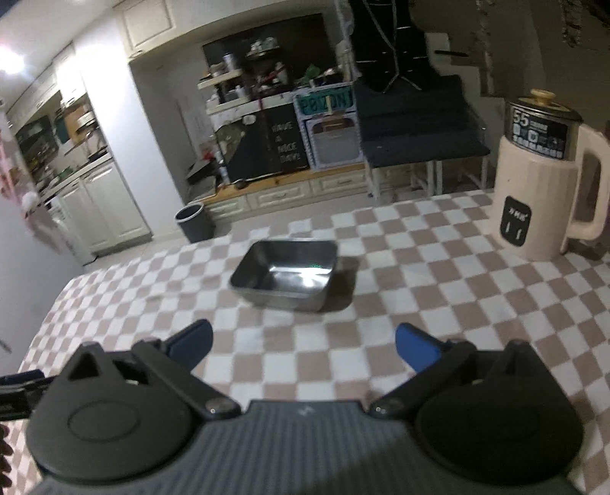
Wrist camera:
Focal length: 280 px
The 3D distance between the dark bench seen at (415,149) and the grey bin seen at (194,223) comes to 1.53 meters.
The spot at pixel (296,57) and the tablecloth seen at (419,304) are 2.03 meters apart.
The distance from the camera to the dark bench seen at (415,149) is 1.51 meters.
